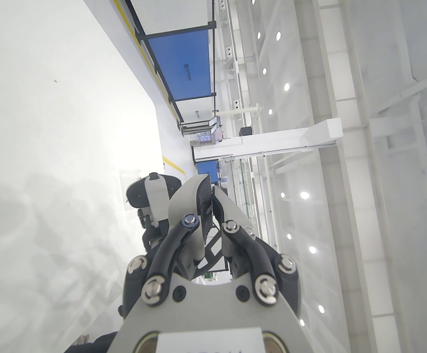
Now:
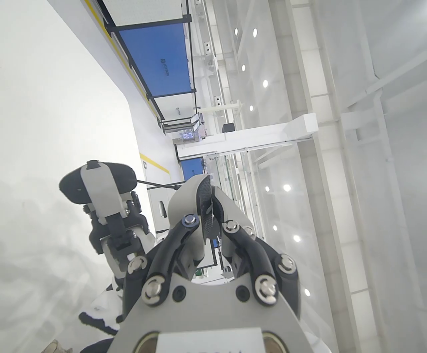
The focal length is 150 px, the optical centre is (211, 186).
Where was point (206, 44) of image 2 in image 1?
[228, 49]
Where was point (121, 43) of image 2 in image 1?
[149, 50]
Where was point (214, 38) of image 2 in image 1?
[236, 43]
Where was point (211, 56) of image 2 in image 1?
[232, 60]
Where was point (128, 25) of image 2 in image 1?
[156, 33]
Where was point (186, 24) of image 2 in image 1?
[210, 30]
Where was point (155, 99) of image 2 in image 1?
[176, 102]
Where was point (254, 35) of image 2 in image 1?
[278, 38]
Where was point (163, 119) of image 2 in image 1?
[182, 121]
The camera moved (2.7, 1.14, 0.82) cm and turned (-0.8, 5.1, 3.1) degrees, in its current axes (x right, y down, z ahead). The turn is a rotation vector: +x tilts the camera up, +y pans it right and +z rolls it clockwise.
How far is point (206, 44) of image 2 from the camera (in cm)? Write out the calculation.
Match in image 1: (228, 49)
Lens distortion: small
Without the rotation = (228, 49) rotated by (0.8, -5.1, -3.1) degrees = (207, 45)
Shift in x = 207 − 206 = 1 px, too small to triangulate
Depth ≈ 466.8 cm
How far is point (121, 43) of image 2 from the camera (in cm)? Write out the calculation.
Match in image 1: (149, 50)
Lens distortion: small
Without the rotation = (149, 50) rotated by (0.8, -5.1, -3.1) degrees = (124, 44)
Shift in x = 124 − 121 = 3 px, too small to triangulate
Depth ≈ 168.4 cm
